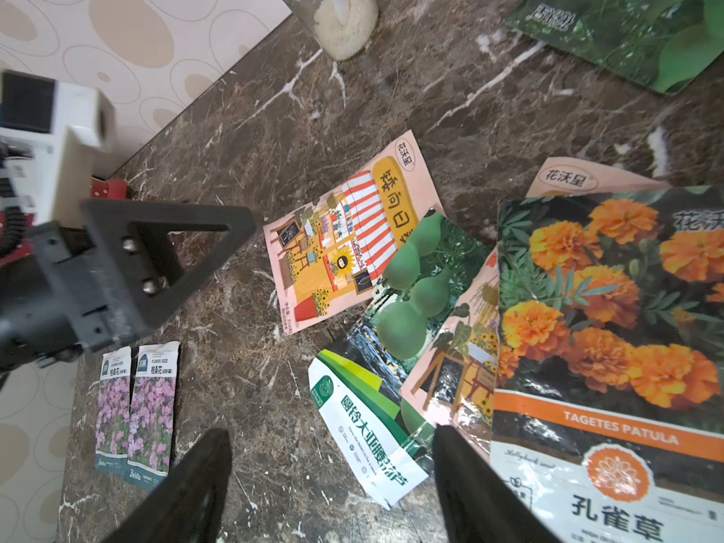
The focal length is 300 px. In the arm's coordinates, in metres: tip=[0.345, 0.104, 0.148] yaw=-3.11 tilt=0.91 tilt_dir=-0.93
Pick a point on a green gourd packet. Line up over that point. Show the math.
Green gourd packet: at (366, 376)
Where the gripper would land: (449, 396)
Error right in the image ≈ -0.062 m
Error up in the image ≈ 0.008 m
Image right, in the arm's axes = (cos(yaw), sin(yaw)) = (cos(-3.11), sin(-3.11)) = (-1.000, -0.032)
Image up, in the arm's axes = (-sin(yaw), cos(yaw)) = (0.032, -1.000)
Move = error right · image right + error up · image up = -0.062 · (-1.000, -0.032) + 0.008 · (0.032, -1.000) = (0.062, -0.006) m
Goal = tip + move = (0.345, 0.104) + (0.062, -0.006) = (0.407, 0.098) m
Length of the move = √(0.062² + (-0.006)²) = 0.062 m
Lined up before the move (within 0.02 m)? 0.062 ≥ 0.02, so no
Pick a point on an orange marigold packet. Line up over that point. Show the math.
Orange marigold packet: at (626, 329)
Where the gripper would land: (449, 396)
Error right in the image ≈ 0.089 m
Error up in the image ≈ 0.037 m
Image right, in the arm's axes = (cos(yaw), sin(yaw)) = (cos(-3.11), sin(-3.11)) = (-1.000, -0.032)
Image up, in the arm's axes = (-sin(yaw), cos(yaw)) = (0.032, -1.000)
Move = error right · image right + error up · image up = 0.089 · (-1.000, -0.032) + 0.037 · (0.032, -1.000) = (-0.088, -0.040) m
Goal = tip + move = (0.345, 0.104) + (-0.088, -0.040) = (0.257, 0.064) m
Length of the move = √((-0.088)² + (-0.040)²) = 0.097 m
Lined up before the move (within 0.02 m)? 0.097 ≥ 0.02, so no
